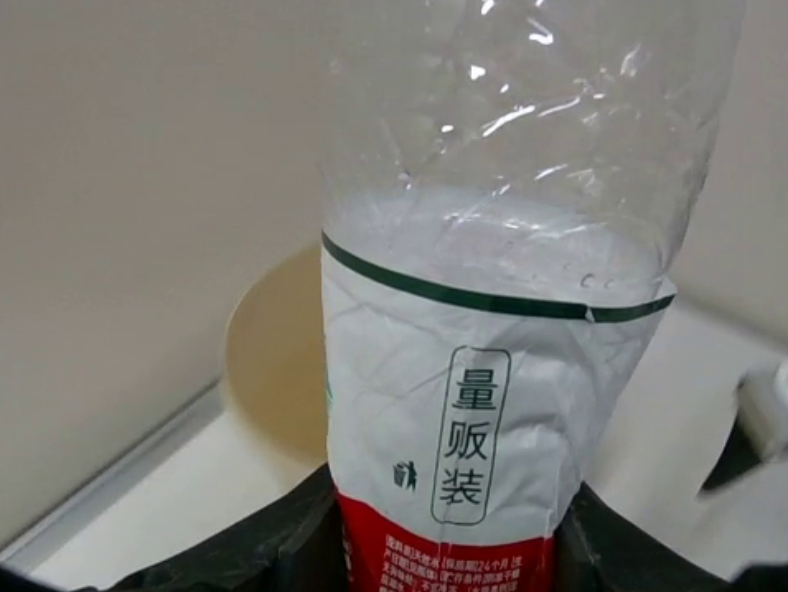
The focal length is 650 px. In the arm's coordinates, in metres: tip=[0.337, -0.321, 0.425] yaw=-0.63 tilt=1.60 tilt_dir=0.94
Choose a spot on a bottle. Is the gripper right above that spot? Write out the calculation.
Bottle: at (530, 347)
Spot straight below the gripper: (453, 467)
Error right in the image ≈ 0.014 m
Error up in the image ≈ -0.019 m, ignoring height (the point only appears above the landing spot because of the viewpoint)
Image right, in the arm's axes = (cos(yaw), sin(yaw)) = (cos(-0.63), sin(-0.63)) = (0.808, -0.589)
Image up, in the arm's axes = (-sin(yaw), cos(yaw)) = (0.589, 0.808)
Move = error right × image right + error up × image up = 0.014 × (0.808, -0.589) + (-0.019) × (0.589, 0.808) = (0.000, -0.024) m
New position = tip + move = (0.337, -0.321) + (0.000, -0.024) = (0.337, -0.345) m
Length of the move = √(0.000² + (-0.024)²) = 0.024 m
Lined up (within 0.02 m)? 0.024 ≥ 0.02, so no
